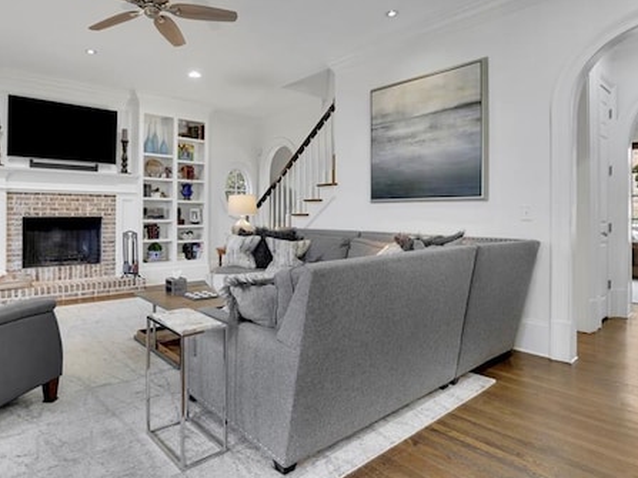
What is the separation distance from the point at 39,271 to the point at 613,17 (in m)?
6.53

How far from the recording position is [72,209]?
5.50 m

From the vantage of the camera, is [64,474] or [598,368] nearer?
[64,474]

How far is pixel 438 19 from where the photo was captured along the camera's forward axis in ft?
12.6

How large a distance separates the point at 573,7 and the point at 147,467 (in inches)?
160

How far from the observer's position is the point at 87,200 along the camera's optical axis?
18.5ft

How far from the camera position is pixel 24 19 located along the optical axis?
351cm

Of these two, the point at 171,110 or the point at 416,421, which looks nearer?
the point at 416,421

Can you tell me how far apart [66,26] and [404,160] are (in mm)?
3596

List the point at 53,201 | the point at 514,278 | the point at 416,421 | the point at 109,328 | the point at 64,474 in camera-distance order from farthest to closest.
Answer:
the point at 53,201 > the point at 109,328 > the point at 514,278 > the point at 416,421 > the point at 64,474

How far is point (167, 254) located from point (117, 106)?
8.09ft

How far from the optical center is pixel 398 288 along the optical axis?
6.58 feet

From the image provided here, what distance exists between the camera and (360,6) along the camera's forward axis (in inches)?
141

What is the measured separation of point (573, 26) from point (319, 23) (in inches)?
80.6

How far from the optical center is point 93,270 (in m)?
5.70

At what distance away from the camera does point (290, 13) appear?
365 cm

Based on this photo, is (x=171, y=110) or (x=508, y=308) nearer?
(x=508, y=308)

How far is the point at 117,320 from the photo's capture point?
4.10 metres

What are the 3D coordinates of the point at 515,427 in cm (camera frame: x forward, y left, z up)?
(232, -101, -97)

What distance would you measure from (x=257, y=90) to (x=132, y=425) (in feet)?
16.6

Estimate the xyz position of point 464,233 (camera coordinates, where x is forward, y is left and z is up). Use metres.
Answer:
(3.84, -1.27, 0.06)

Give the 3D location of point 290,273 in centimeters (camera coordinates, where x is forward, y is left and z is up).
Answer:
(168, 12, -14)

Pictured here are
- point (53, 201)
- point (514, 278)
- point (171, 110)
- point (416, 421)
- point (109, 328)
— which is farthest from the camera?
point (171, 110)
